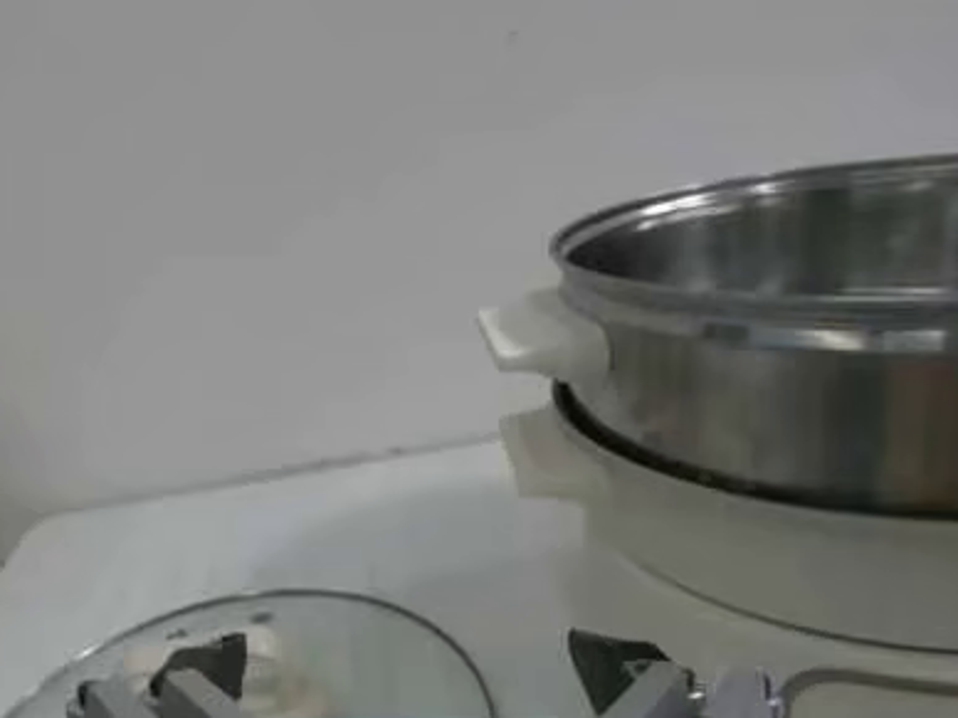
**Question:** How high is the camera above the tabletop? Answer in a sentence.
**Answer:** It's 294 mm up.

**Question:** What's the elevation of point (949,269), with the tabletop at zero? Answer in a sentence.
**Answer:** Its height is 157 mm.

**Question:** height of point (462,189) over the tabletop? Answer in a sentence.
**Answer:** Its height is 217 mm.

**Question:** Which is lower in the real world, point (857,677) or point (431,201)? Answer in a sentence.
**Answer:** It's point (857,677).

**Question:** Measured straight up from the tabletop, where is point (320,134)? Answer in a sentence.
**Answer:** It's 277 mm up.

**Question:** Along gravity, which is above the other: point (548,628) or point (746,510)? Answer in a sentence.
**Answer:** It's point (746,510).

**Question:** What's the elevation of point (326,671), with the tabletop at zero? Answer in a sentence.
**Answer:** Its height is 0 mm.

